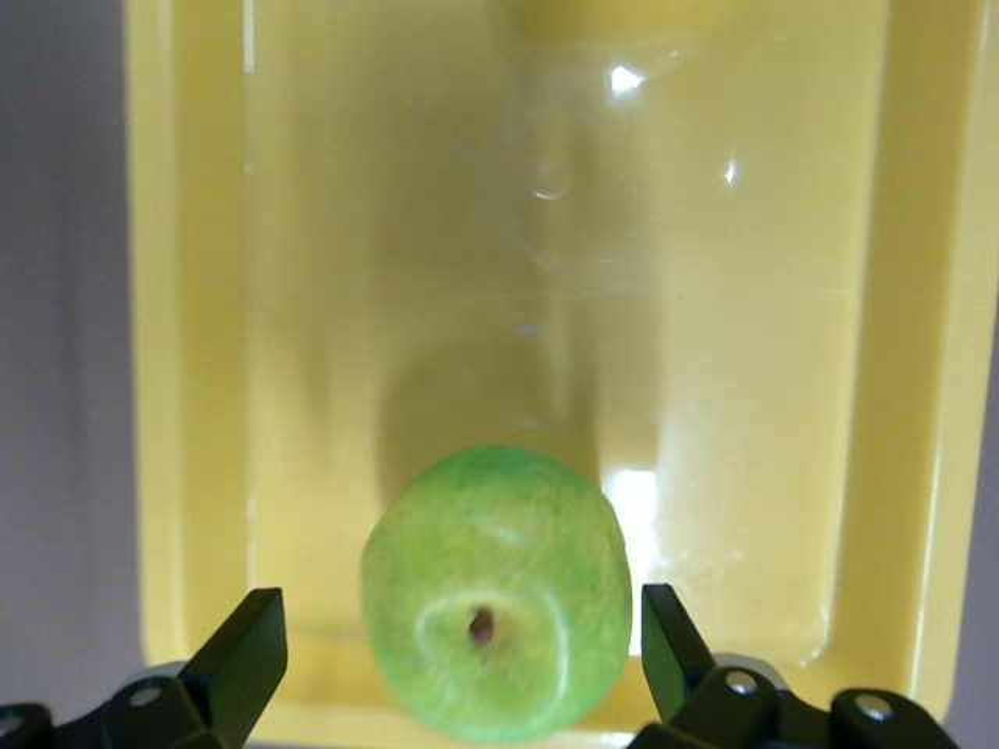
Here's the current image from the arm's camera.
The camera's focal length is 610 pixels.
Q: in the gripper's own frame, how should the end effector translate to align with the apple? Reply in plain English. 0.9 centimetres to the right and 1.4 centimetres up should do it.
